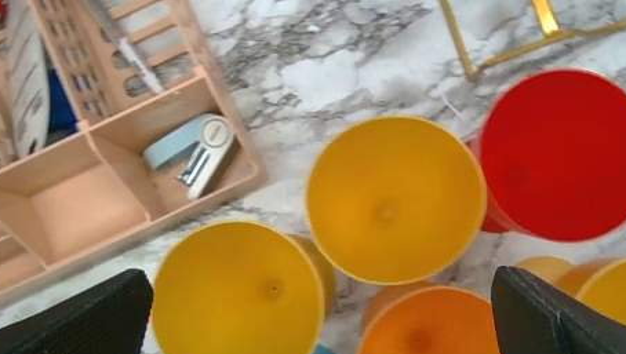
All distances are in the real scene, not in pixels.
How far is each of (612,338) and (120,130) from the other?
353 millimetres

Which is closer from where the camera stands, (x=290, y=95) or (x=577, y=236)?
(x=577, y=236)

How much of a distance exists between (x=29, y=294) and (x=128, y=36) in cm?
21.1

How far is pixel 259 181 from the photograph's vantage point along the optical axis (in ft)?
1.451

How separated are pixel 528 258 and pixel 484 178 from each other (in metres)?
0.181

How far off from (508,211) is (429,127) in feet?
0.180

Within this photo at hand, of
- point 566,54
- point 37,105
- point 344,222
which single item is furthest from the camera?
point 566,54

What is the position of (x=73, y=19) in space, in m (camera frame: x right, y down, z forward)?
(-0.178, -0.117, 0.461)

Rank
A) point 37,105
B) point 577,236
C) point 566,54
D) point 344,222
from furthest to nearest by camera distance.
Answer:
point 566,54 → point 37,105 → point 344,222 → point 577,236

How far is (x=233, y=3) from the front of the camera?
47.4 cm

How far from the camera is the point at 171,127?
43.5 cm

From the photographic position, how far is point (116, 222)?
43.5cm

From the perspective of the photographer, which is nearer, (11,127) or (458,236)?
(458,236)

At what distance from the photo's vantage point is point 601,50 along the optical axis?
0.444 meters

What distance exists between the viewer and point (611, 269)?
0.888 ft

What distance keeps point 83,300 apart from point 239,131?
288 mm

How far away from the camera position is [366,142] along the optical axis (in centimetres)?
29.6

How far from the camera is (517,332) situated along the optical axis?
0.125 m

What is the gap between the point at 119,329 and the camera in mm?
129

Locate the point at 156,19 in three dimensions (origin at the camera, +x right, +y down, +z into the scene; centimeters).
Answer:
(-12.0, -12.1, 47.6)

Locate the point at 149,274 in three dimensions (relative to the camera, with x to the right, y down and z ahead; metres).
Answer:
(-0.122, 0.074, 0.455)

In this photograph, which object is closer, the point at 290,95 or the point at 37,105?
the point at 37,105

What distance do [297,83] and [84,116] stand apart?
0.511 feet
